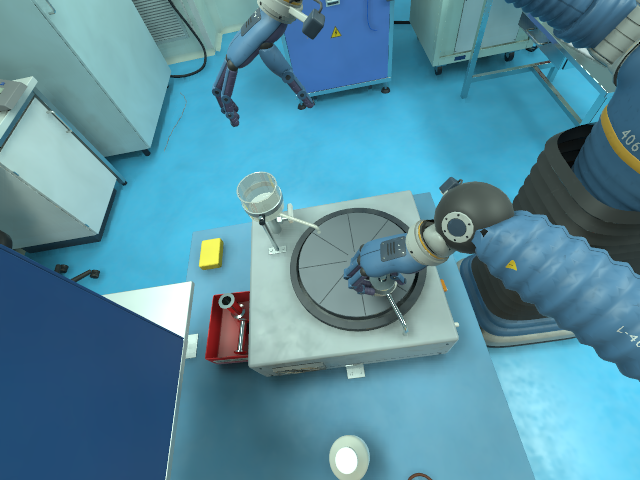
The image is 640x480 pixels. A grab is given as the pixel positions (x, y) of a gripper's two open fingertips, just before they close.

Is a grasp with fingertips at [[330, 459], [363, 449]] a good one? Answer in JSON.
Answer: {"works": true}

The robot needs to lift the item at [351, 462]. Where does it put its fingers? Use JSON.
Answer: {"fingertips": [[338, 442], [358, 477]]}

